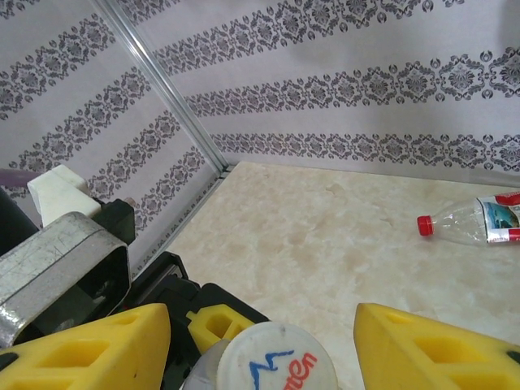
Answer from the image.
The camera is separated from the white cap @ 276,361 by 8.4 centimetres.
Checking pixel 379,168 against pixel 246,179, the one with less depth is pixel 379,168.
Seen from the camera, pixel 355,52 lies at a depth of 50.1 centimetres.
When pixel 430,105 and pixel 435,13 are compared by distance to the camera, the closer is pixel 435,13.
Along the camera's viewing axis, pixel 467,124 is 48.2 centimetres out.
